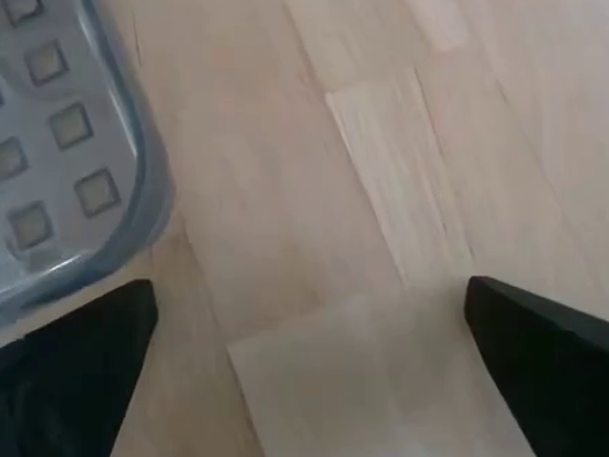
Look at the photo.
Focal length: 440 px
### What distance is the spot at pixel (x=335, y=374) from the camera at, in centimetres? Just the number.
10.6

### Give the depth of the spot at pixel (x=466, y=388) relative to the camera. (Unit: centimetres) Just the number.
10.7

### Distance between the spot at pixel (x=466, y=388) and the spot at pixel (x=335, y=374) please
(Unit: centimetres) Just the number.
3.1

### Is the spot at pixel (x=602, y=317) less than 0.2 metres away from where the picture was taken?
yep

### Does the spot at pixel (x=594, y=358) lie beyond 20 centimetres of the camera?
nope

